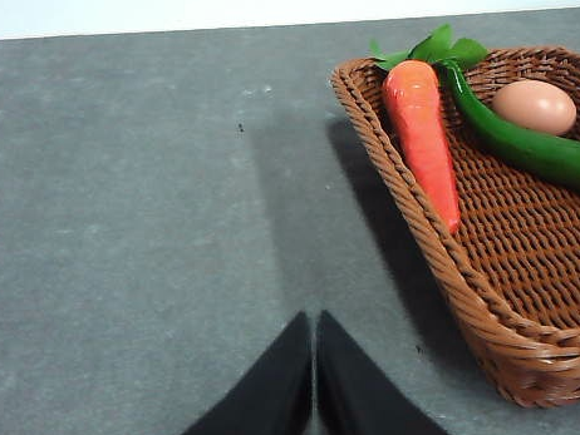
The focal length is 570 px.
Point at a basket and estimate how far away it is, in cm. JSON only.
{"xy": [574, 292], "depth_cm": 28.9}
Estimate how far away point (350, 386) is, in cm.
8.8
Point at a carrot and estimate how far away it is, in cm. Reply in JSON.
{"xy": [412, 102], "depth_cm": 37.9}
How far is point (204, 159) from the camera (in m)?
0.434
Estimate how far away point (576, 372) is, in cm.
18.8
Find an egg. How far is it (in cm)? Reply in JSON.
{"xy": [532, 104], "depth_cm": 40.6}
